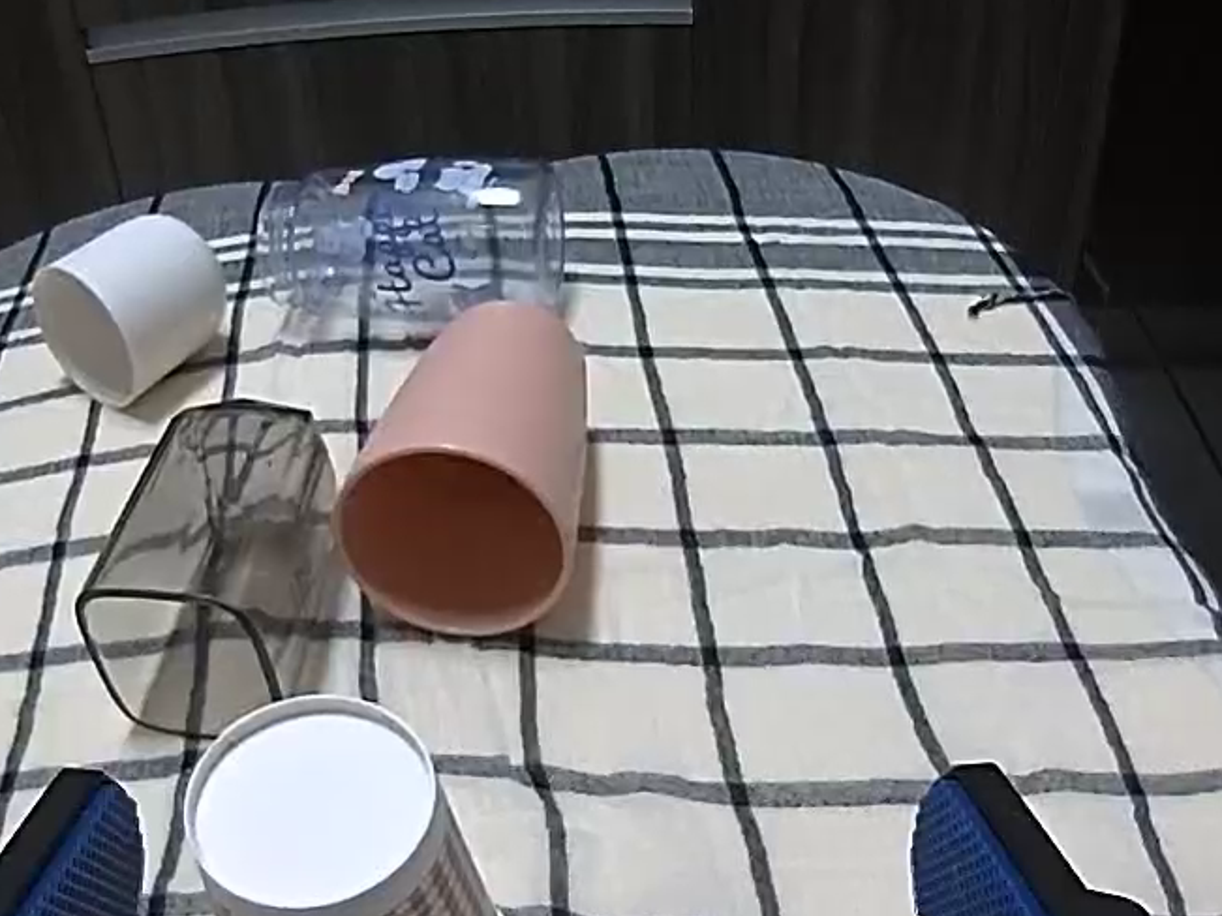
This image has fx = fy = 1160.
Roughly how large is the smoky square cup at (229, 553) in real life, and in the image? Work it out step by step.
True size ~ 11.3 cm
Edges: (170, 737), (278, 405)
Size in the image = sqrt((278 - 170)**2 + (737 - 405)**2) = 349 px
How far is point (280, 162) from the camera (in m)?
1.125
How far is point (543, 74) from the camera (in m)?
1.044
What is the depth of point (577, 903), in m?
0.297
